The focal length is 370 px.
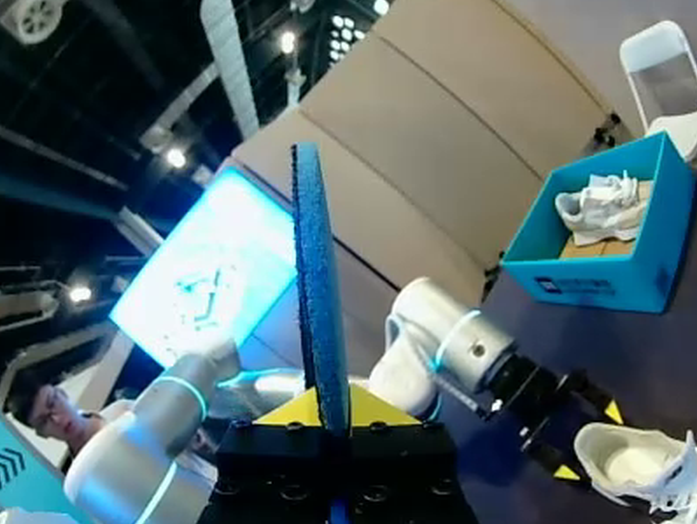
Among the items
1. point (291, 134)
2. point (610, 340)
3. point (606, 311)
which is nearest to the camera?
point (610, 340)

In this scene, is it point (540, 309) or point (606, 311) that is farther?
point (540, 309)

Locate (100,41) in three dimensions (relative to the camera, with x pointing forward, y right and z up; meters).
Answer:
(3.165, -3.036, 2.696)

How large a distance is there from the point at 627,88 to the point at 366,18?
5091 millimetres

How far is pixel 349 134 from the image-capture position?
7.695ft

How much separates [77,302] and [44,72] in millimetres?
3959

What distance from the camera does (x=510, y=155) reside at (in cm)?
241.8

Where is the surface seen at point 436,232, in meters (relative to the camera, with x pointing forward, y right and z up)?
(2.435, 0.596, 0.198)

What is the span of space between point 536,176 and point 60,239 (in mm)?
6446

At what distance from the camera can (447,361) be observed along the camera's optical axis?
0.49 meters

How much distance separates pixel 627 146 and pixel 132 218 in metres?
6.42

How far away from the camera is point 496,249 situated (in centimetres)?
251.2

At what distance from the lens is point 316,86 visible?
7.537ft

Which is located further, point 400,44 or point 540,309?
point 400,44

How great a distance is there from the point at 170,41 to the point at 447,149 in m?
4.29

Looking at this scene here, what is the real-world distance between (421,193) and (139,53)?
4277 millimetres

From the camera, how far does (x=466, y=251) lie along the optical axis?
8.250 ft

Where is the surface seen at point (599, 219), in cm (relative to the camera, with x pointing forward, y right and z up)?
(63.4, 52.2, 8.3)

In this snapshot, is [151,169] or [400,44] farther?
[151,169]

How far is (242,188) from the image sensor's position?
1828 mm

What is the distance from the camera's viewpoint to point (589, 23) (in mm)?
1194

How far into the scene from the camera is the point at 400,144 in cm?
237.6

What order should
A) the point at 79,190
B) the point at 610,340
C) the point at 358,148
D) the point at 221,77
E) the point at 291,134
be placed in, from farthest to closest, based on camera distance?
the point at 221,77 → the point at 79,190 → the point at 358,148 → the point at 291,134 → the point at 610,340
